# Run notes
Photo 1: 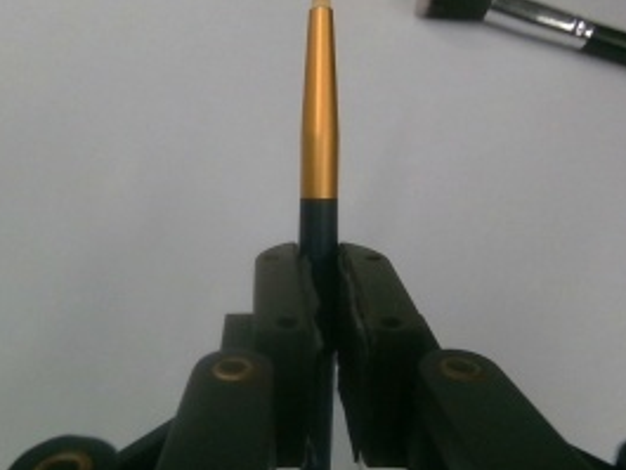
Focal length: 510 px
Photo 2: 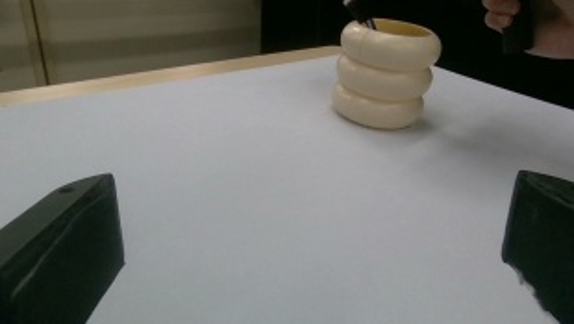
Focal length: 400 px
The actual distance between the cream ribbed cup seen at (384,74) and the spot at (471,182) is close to 13.0 cm.
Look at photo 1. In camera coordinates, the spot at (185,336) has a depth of 16.9 cm.
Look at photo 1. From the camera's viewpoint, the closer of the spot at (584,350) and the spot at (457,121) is the spot at (584,350).
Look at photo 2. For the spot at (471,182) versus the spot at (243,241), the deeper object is the spot at (471,182).
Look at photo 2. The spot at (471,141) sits 43.5 cm from the camera.
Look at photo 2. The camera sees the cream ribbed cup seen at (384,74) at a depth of 39.9 cm.
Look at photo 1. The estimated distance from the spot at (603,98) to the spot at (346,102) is 11.5 cm.
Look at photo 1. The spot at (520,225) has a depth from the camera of 20.6 cm.
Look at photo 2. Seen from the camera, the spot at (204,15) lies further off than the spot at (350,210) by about 141.9 cm.
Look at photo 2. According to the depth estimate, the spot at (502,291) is 24.9 cm from the camera.
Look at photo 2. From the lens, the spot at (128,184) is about 29.7 cm away.
